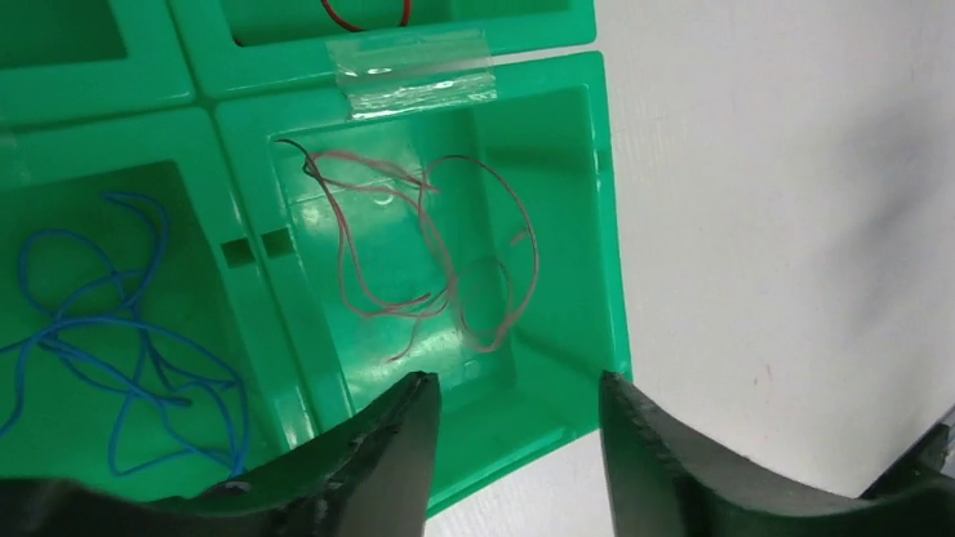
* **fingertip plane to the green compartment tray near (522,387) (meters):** 0.076
